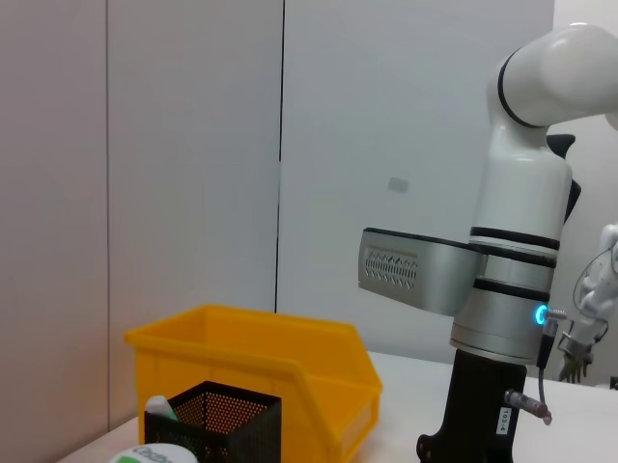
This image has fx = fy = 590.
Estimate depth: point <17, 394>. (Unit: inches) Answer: 20.1 in
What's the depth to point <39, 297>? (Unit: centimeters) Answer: 52.3 cm
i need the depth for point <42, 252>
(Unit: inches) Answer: 20.6 in
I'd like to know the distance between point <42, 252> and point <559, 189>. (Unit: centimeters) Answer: 42.4 cm
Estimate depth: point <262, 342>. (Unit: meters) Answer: 0.629 m
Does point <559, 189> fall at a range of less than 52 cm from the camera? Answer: yes
